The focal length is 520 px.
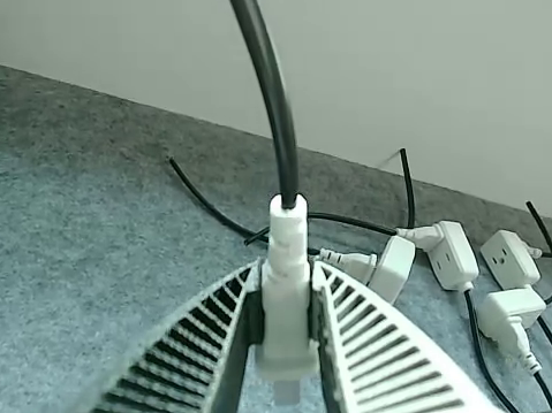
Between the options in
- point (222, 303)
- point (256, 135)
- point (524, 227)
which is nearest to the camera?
point (222, 303)

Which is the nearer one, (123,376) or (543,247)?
(123,376)

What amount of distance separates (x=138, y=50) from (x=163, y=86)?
3.4 centimetres

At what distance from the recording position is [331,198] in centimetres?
42.2

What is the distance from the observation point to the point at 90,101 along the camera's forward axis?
40.2 centimetres

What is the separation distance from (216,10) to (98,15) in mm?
84

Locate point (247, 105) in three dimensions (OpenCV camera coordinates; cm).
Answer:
(-2.4, -8.5, 43.4)

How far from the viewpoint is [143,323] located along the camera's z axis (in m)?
0.279

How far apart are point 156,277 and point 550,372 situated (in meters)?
0.281

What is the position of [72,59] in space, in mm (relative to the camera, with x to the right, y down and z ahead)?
(-153, -111, 401)

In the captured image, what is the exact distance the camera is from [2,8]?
14.75 inches

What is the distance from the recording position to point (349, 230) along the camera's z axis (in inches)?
15.77

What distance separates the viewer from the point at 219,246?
34.0 cm

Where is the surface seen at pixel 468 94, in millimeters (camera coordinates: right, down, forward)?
(165, -96, 437)

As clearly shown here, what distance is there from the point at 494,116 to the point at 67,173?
352 mm

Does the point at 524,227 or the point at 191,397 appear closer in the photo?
the point at 191,397

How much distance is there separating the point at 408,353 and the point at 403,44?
35.6cm

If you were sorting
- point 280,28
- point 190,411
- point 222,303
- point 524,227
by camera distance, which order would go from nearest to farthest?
1. point 190,411
2. point 222,303
3. point 280,28
4. point 524,227

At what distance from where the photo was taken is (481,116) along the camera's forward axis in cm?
45.3

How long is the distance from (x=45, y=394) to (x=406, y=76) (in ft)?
1.112

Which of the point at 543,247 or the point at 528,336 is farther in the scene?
the point at 543,247

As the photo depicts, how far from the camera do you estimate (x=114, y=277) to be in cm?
29.4

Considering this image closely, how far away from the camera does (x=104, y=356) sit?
25.9 centimetres
